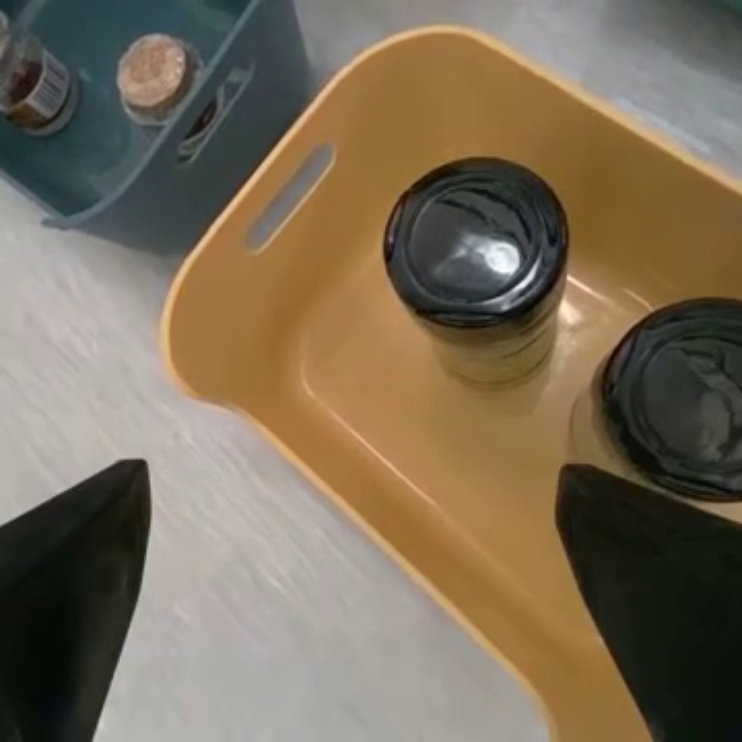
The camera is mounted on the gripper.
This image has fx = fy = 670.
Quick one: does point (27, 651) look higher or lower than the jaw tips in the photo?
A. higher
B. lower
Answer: B
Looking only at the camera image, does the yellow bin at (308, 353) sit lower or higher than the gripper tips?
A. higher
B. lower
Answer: A
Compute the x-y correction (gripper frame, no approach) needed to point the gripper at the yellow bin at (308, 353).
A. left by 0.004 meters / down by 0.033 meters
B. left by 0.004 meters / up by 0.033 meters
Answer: A
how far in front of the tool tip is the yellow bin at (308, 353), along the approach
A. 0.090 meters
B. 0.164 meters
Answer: B
